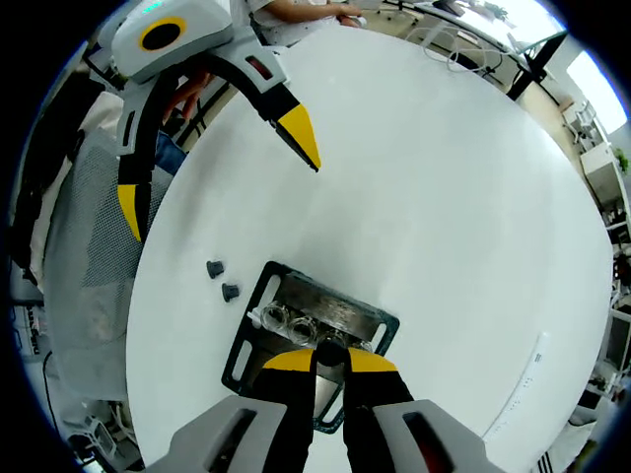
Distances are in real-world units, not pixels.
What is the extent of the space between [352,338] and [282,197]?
148 mm

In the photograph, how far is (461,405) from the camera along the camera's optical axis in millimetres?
166

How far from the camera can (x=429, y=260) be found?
0.630 ft

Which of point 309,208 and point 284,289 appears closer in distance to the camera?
point 284,289

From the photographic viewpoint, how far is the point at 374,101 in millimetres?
220

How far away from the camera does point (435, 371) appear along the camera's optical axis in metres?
0.176

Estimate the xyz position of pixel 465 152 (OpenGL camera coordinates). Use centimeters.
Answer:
(18.3, 12.9, -20.7)

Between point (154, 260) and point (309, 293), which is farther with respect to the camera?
point (154, 260)

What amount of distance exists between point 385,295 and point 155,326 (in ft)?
0.938

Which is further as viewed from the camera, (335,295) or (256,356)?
(256,356)

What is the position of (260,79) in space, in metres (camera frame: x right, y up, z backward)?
(-0.044, 0.114, -0.099)

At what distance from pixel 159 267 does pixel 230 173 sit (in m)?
0.149

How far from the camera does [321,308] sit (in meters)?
0.147

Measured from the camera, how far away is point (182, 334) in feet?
0.624

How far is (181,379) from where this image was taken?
0.182 m

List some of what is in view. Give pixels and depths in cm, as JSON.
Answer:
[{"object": "dark stopper", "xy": [330, 347], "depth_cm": 12.2}]

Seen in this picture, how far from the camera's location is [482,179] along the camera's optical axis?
202 mm

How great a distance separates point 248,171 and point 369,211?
13.8 centimetres
